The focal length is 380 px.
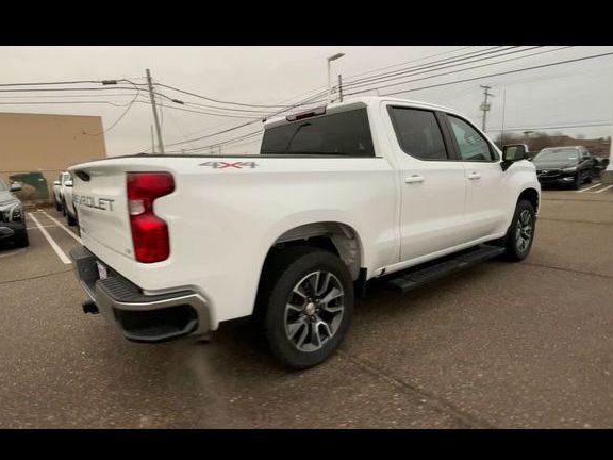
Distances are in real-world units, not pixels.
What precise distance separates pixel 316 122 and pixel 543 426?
9.39ft

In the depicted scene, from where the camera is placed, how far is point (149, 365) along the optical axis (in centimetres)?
278

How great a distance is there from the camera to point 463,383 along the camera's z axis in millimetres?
2434

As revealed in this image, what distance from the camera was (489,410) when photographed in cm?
217

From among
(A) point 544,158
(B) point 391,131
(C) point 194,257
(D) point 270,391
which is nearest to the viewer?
(C) point 194,257

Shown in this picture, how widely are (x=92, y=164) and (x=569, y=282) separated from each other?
15.7 ft

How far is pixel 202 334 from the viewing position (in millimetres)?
2212

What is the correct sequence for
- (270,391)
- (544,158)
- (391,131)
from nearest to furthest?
(270,391) → (391,131) → (544,158)

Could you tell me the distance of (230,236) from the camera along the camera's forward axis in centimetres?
215

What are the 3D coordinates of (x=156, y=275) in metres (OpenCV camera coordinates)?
(-0.78, 0.23, 1.97)

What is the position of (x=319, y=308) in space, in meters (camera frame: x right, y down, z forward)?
(0.09, 0.55, 2.68)

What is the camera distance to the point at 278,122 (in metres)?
4.12

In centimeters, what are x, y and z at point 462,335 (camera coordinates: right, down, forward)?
(126, 86, 309)

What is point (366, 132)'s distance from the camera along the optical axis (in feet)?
10.5

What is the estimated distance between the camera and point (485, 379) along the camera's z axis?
2471 millimetres

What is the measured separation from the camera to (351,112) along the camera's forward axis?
10.9ft

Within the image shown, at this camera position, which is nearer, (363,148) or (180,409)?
(180,409)

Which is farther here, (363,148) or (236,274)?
(363,148)

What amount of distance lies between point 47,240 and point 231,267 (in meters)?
8.28

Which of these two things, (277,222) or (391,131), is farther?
(391,131)

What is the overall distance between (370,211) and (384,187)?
0.78ft

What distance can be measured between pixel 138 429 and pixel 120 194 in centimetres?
131

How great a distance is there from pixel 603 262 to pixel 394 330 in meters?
3.67
